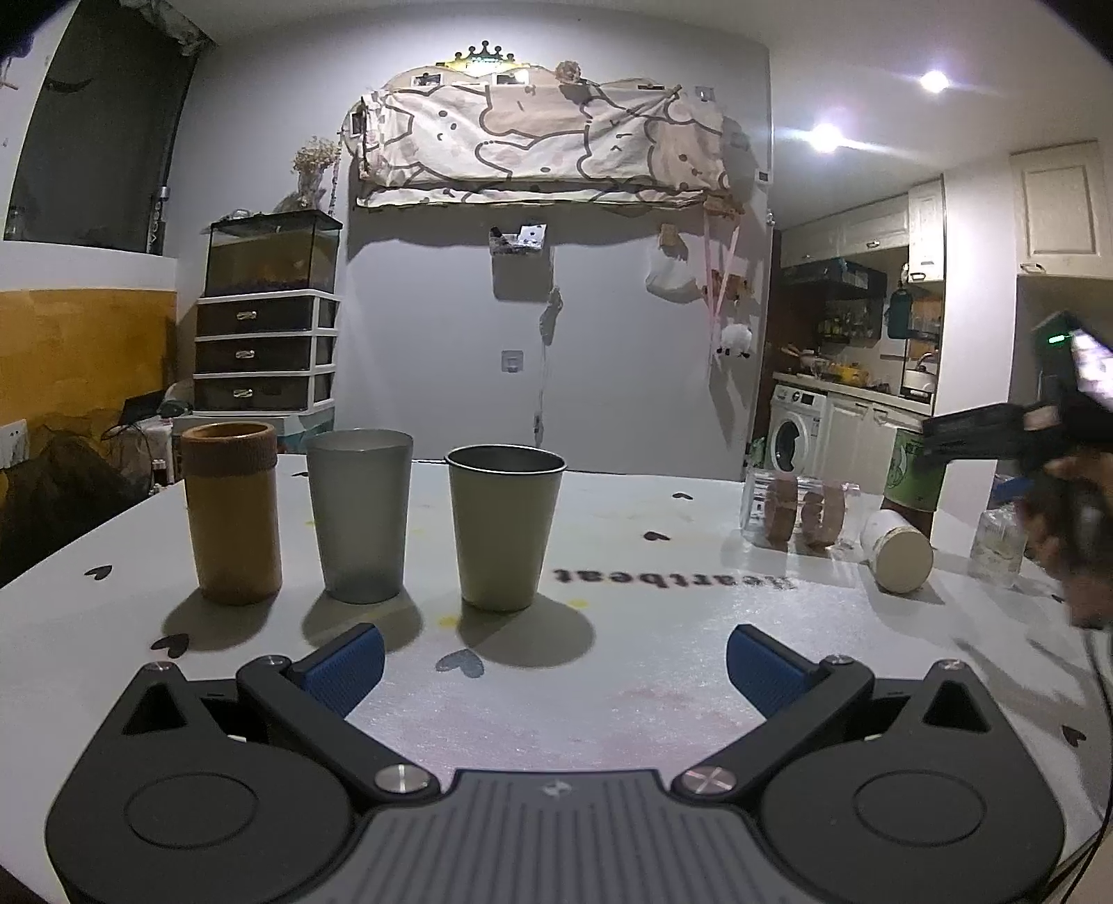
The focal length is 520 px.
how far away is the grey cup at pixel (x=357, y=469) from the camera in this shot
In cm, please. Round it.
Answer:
31 cm
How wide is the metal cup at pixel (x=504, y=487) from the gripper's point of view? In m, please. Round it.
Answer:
0.07 m
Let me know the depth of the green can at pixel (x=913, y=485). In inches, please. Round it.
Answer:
19 in
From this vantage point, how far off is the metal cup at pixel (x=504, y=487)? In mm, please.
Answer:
320 mm
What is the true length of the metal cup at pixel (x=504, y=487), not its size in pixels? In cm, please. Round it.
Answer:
12 cm
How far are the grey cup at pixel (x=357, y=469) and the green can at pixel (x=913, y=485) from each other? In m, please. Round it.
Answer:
0.56 m
